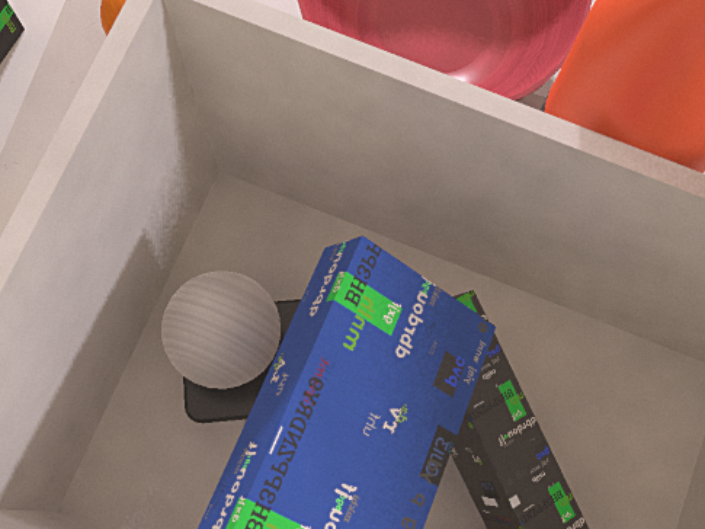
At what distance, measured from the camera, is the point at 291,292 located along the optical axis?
0.597 meters

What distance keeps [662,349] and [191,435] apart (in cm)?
30.9

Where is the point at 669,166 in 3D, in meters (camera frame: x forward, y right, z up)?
(0.393, 0.137, 0.042)

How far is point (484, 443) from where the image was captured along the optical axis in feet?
1.626

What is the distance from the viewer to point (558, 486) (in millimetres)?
508

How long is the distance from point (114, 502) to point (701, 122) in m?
0.399

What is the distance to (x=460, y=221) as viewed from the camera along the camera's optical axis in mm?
529

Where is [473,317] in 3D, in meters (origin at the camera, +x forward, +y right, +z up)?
(0.464, 0.062, -0.027)

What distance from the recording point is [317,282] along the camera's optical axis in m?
0.449

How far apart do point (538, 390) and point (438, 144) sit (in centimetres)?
21.1

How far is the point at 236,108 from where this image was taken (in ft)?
1.655

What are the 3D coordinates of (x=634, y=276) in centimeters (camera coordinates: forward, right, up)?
(50.2, 15.6, -0.7)

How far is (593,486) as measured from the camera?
0.567m

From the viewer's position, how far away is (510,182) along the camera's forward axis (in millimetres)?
452

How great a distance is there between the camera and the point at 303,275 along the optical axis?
600mm
